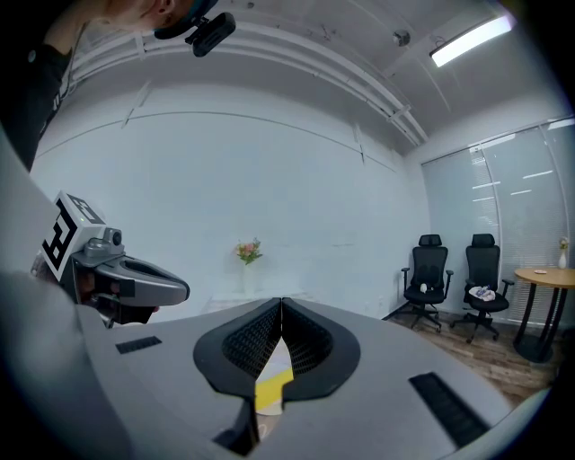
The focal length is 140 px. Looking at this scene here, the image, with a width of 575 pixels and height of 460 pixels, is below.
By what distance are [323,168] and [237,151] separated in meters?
0.740

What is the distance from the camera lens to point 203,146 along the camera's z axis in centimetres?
79.8

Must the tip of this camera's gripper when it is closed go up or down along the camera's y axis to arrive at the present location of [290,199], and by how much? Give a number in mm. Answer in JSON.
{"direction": "up", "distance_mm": 287}

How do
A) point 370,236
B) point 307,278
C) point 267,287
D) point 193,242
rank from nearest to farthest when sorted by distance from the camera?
point 193,242 < point 267,287 < point 307,278 < point 370,236

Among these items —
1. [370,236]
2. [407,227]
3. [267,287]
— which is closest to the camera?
[267,287]

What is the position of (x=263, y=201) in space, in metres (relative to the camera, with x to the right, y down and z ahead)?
(-0.155, -0.206, 0.927)

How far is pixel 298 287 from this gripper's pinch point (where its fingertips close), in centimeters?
93.8

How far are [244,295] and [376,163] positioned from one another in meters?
2.061

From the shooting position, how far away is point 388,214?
1446mm

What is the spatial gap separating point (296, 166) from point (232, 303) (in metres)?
1.066

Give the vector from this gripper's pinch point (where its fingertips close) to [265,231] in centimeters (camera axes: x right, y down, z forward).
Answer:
(-13.3, -5.2, 81.2)

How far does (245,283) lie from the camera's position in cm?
81.0

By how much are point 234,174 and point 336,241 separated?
959 mm

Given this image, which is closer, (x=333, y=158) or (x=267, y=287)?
(x=267, y=287)

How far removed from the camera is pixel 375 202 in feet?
4.492

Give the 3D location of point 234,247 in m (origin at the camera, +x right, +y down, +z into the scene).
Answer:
(-0.334, 0.106, 0.840)

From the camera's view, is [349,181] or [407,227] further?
[407,227]

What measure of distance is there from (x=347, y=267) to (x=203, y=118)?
176.8 cm

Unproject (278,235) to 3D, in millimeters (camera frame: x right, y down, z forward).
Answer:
(-49, 33, 949)

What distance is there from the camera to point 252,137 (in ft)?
3.044

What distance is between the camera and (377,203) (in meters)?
1.380

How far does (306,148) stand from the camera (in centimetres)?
109.0

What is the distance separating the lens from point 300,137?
3.543ft

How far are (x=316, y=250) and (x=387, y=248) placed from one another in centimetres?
103.8

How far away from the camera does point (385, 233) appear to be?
4.586 ft

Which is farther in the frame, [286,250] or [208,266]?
[286,250]

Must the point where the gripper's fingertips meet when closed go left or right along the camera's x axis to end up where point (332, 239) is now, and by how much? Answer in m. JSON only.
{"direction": "right", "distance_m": 0.403}
